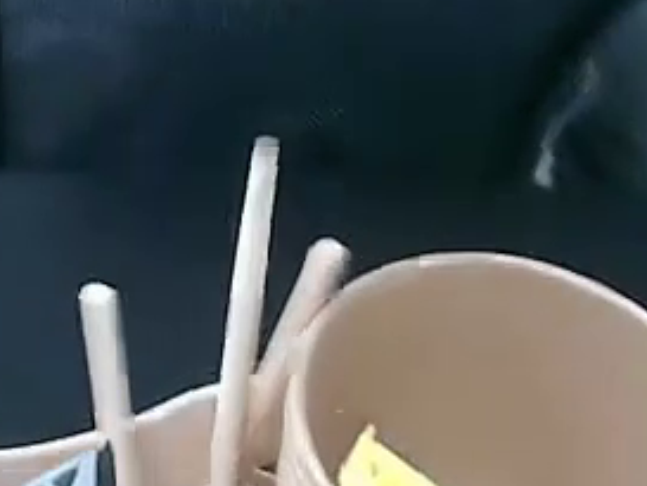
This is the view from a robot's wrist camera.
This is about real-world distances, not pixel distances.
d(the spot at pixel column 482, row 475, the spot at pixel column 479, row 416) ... 1.4 centimetres
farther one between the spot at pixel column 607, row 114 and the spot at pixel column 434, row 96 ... the spot at pixel column 607, row 114
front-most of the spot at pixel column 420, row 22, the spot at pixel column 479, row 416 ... the spot at pixel column 479, row 416
